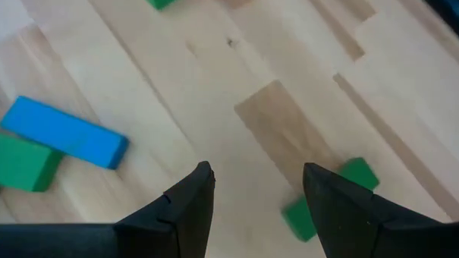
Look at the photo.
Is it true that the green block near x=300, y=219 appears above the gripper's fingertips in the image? no
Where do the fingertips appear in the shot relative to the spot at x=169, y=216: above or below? above
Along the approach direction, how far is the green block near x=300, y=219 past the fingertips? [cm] 4.2 cm
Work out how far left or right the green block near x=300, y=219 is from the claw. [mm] 34 mm right
